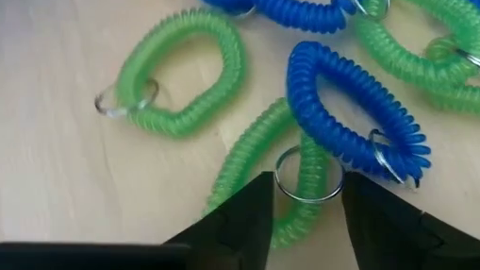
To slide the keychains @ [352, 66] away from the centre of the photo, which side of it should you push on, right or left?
left

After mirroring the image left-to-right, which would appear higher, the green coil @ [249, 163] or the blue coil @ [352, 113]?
the blue coil

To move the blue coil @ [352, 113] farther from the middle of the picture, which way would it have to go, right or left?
right

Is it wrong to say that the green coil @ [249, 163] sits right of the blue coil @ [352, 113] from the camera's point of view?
yes

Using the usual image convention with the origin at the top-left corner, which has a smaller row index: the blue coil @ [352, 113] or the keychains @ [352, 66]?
the keychains

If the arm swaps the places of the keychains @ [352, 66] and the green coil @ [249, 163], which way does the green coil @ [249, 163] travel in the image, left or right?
right

